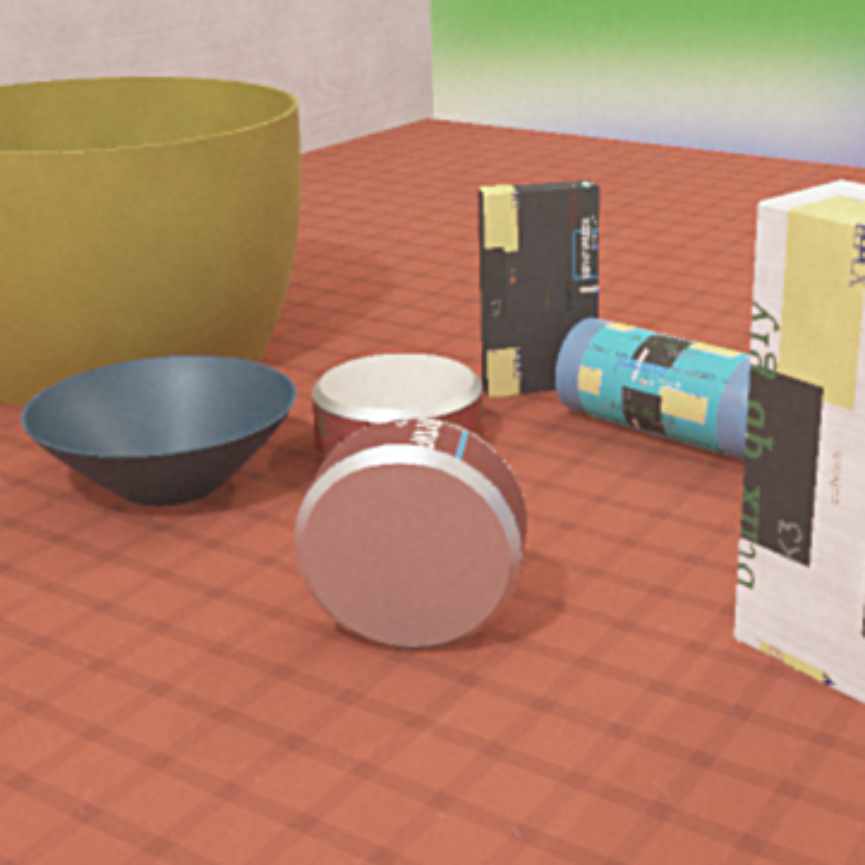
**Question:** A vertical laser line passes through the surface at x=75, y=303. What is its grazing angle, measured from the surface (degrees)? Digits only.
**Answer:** 11

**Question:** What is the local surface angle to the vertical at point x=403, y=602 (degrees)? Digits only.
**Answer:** 0

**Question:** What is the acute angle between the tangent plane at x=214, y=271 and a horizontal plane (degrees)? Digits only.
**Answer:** 80

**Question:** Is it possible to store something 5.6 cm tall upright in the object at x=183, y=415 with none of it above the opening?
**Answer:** no

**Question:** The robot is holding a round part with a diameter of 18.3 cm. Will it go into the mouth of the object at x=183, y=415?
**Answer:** no

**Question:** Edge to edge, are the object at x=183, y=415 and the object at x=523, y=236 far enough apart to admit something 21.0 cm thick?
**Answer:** no

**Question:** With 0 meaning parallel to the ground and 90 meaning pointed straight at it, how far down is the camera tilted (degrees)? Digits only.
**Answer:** 23

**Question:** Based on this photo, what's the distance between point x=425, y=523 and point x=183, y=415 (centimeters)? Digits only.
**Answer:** 24.2

